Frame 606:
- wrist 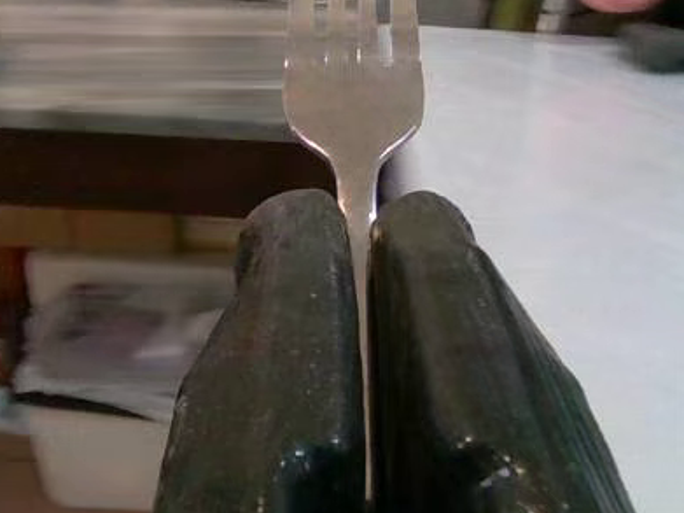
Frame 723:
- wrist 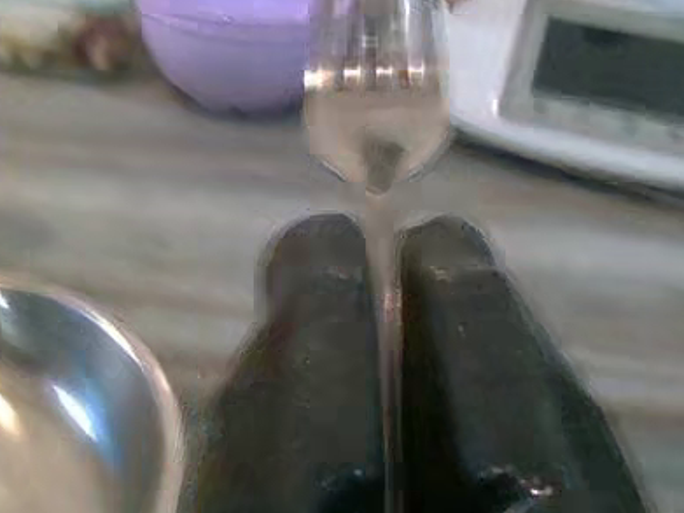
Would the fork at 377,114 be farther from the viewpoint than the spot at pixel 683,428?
no

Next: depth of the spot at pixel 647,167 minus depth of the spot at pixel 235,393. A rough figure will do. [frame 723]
approx. 32cm

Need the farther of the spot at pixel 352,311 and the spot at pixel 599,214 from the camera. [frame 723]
the spot at pixel 599,214

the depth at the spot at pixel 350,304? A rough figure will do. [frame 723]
approx. 7cm

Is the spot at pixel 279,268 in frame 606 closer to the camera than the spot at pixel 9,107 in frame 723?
yes

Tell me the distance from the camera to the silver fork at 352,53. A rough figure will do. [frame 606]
approx. 13cm

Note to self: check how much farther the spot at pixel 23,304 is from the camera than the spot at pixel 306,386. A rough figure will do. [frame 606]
approx. 110cm

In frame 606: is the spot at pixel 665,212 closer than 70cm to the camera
yes

